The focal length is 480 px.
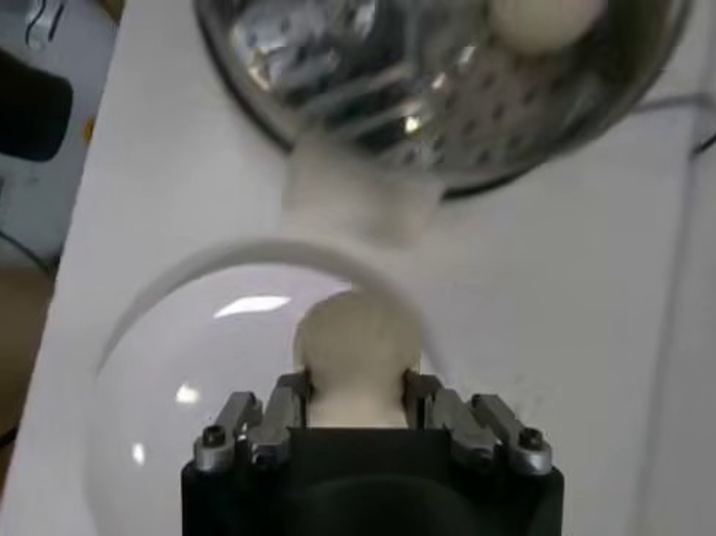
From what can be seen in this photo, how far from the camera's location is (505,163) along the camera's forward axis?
0.369m

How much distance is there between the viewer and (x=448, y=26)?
0.359 metres

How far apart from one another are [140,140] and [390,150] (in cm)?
26.4

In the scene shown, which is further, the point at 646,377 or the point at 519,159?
the point at 646,377

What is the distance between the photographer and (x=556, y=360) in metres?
0.533

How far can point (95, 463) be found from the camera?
433 millimetres

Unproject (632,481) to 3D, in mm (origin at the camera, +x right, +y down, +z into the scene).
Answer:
(288, 225, 513)

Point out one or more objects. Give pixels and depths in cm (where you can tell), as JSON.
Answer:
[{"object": "steamer", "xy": [446, 86], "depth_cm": 36.7}, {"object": "baozi", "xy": [355, 350]}]

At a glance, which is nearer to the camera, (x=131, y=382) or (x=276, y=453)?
(x=276, y=453)

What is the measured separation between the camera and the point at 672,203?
1.781 ft

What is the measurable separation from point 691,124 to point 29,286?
1340 millimetres

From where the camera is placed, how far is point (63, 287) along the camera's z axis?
44.2 cm

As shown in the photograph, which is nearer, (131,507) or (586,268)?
(131,507)

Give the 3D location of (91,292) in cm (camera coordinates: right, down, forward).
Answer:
(-25.8, 2.3, 44.7)

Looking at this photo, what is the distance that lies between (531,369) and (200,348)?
1.149 ft

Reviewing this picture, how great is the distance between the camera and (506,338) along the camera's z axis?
525 mm

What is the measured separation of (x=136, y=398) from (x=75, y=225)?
0.584ft

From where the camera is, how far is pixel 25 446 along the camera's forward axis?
1.403 ft
